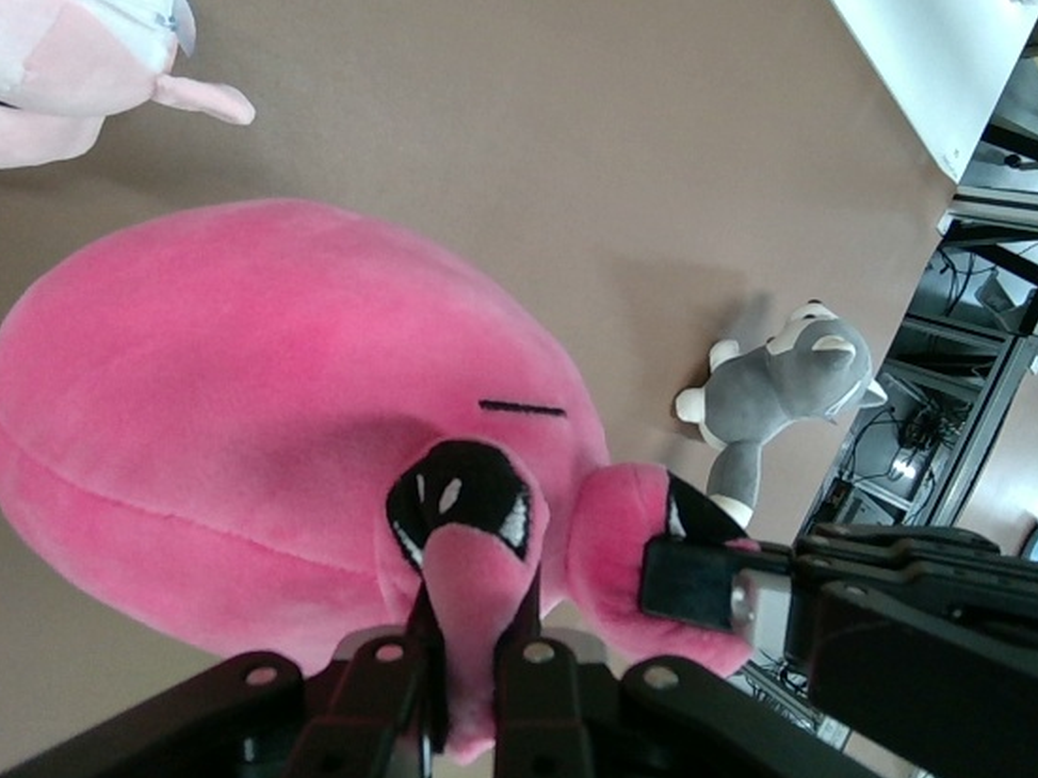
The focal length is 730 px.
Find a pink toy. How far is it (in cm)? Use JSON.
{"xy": [268, 417], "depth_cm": 17.2}
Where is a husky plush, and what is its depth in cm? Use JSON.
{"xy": [812, 372], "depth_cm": 72.6}
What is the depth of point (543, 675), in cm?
11.3
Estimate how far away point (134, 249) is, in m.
0.186
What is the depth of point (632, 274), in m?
0.717
